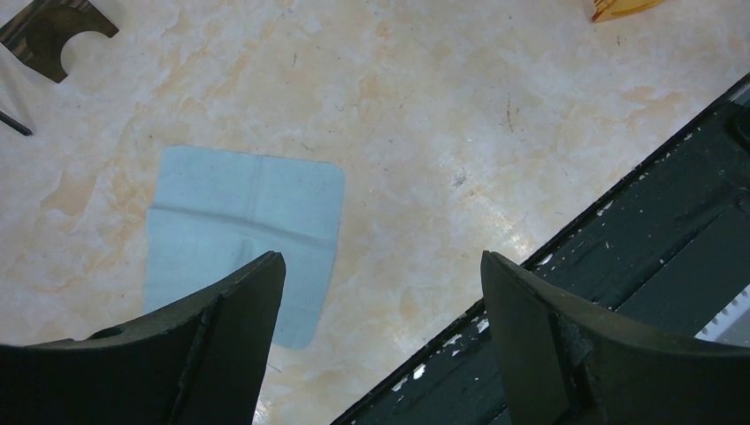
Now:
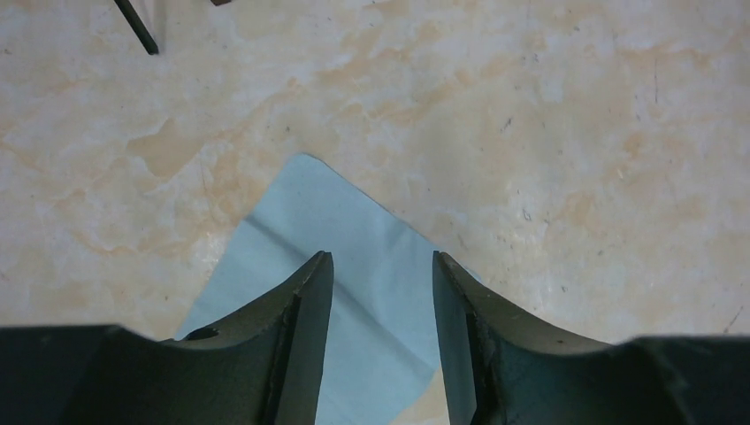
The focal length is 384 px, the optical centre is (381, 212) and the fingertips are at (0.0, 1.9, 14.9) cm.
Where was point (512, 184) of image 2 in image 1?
[319, 93]
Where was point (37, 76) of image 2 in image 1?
out of view
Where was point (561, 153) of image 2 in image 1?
[340, 58]
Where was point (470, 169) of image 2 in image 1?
[287, 98]
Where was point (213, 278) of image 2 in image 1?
[149, 262]
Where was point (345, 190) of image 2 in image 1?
[210, 155]
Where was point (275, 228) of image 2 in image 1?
[175, 205]
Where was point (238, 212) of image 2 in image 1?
[144, 208]
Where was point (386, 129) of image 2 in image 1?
[217, 103]
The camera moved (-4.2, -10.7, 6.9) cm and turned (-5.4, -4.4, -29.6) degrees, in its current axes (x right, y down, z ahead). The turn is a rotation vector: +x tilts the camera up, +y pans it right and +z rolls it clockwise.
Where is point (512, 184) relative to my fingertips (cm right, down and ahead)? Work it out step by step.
Match in image 1: (319, 93)
Lens distortion: small
Without the rotation = (319, 93) rotated by (5.4, 4.4, 29.6) degrees = (424, 46)
Parallax in y = 46 - 184 = -138 px
Pixels from centre = 46 - 212 = -166 px
Depth = (focal length * move down - pixels from centre * move ahead) / parallax = (384 * (-10.7) - (-166) * 6.9) / (-138) = (-4108.8 - (-1145.4)) / (-138) = -2963.4 / (-138) = 21.5 cm
Right of the camera = (x - centre x) * depth / focal length = (512 - 381) * 21.5 / 384 = 7.3 cm
Down from the camera = (y - centre y) * depth / focal length = (184 - 212) * 21.5 / 384 = -1.6 cm
From the fingertips = (right, down, depth) - fingertips = (7.3, -1.6, 21.5) - (0.0, 1.9, 14.9) = (7.3, -3.5, 6.6) cm
If I closed now, would that point be between the fingertips? no
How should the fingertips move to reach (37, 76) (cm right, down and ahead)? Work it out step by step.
Match in image 1: out of view, so can't triangulate
Depth ~ 20.9 cm
Right of the camera ~ -19.0 cm
Down from the camera ~ -7.5 cm
From the fingertips = (right, down, depth) - fingertips = (-19.0, -7.5, 20.9) - (0.0, 1.9, 14.9) = (-19.0, -9.4, 6.0) cm
If I closed now, would that point be between the fingertips? no
